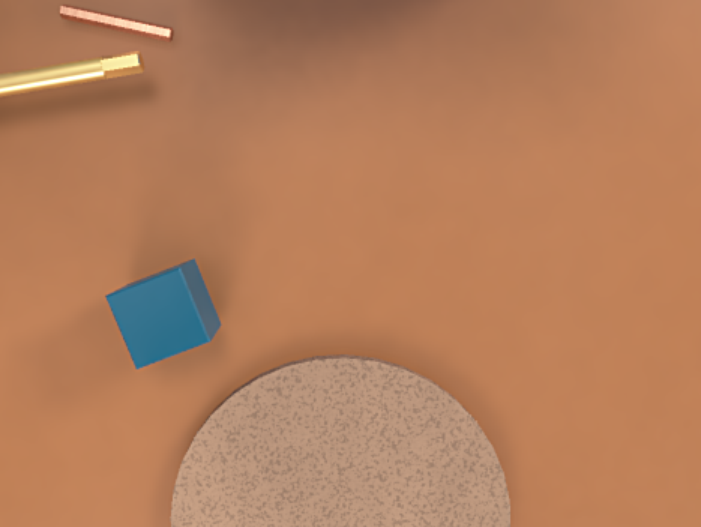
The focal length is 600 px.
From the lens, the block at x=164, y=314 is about 0.15 m away.
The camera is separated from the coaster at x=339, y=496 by 0.18 m.
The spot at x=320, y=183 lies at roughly 0.17 m from the camera.
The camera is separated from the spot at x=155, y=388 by 0.18 m.
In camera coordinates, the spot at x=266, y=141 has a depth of 0.17 m.
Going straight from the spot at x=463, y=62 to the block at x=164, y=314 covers 0.11 m.
